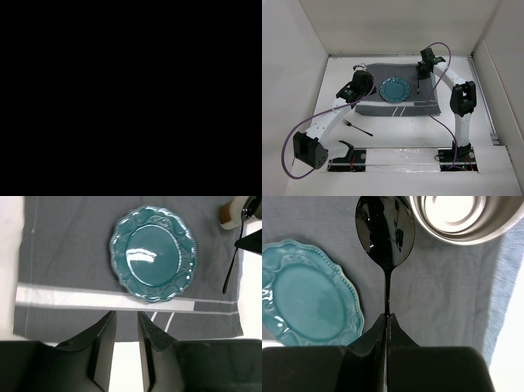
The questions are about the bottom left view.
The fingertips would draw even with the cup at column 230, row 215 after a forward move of 31.6 cm.
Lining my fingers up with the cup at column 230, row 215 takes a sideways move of 24.8 cm to the right.
